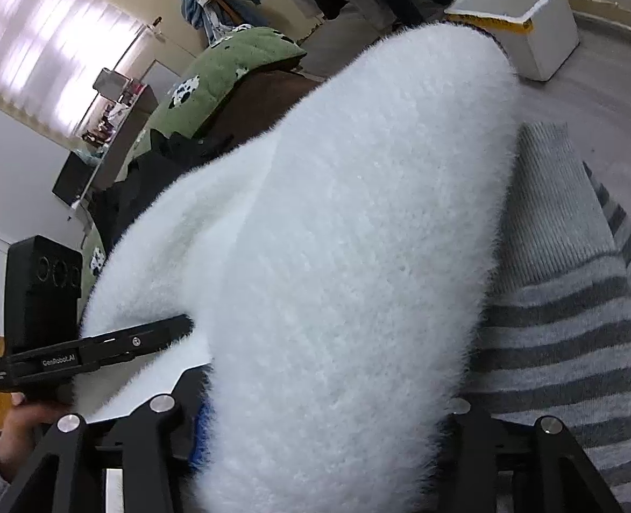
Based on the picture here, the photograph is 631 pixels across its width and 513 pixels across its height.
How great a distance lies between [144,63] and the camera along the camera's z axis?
174.5cm

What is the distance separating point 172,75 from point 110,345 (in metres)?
2.345

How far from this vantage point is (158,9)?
5.081 ft

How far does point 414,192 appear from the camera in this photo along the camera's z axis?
7.7cm

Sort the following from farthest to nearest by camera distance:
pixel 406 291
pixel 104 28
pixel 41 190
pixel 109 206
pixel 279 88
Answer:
pixel 41 190
pixel 104 28
pixel 109 206
pixel 279 88
pixel 406 291

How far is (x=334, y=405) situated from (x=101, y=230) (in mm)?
897

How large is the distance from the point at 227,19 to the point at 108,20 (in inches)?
34.34

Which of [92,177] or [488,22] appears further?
[92,177]

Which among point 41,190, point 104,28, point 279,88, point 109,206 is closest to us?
point 279,88

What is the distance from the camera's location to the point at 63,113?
1.654 meters

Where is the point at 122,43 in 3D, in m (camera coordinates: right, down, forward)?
(-1.274, -1.419, 1.580)

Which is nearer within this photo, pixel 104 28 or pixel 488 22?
pixel 488 22

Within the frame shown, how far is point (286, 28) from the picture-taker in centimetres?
182.7

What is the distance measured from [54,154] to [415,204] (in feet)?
8.837

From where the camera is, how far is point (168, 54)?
1782 mm

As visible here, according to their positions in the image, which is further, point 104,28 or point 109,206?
point 104,28

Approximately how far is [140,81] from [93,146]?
1.873ft

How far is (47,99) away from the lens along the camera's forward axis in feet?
5.019

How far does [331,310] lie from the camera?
73 mm

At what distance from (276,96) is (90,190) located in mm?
2083

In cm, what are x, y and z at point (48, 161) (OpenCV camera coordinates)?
(-197.6, -71.0, 178.9)

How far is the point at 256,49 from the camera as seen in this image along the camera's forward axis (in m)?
0.779

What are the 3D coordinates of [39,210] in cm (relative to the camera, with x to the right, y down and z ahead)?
(-219.5, -37.1, 194.0)
